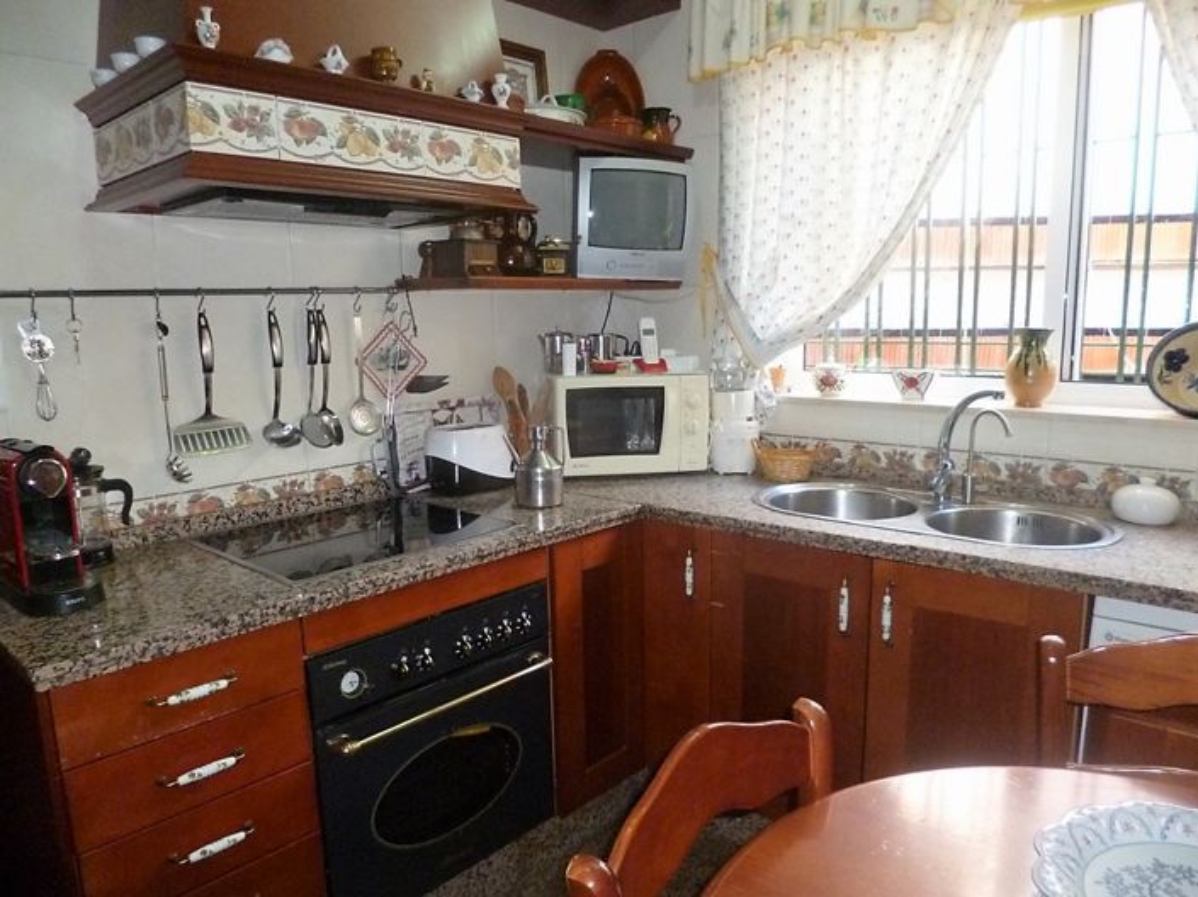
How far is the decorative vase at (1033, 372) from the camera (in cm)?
207.7
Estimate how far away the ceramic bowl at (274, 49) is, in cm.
150.7
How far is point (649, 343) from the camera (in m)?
2.660
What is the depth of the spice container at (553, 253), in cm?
241.8
